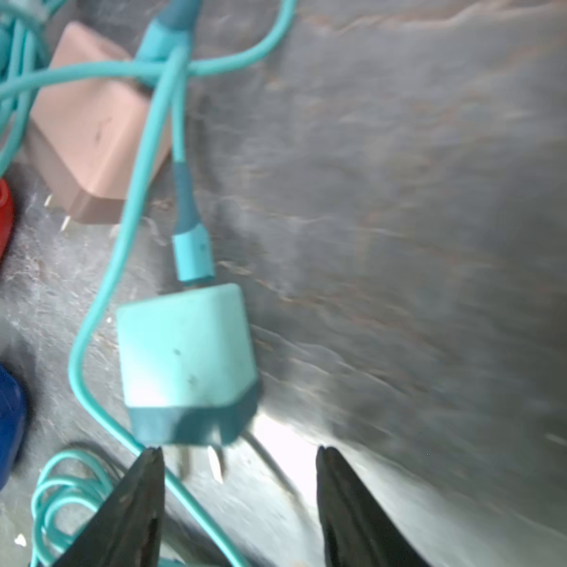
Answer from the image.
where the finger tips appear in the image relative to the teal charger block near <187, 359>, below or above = below
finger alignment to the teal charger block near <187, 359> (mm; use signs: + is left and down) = +16, -26
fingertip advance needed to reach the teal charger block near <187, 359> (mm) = 13
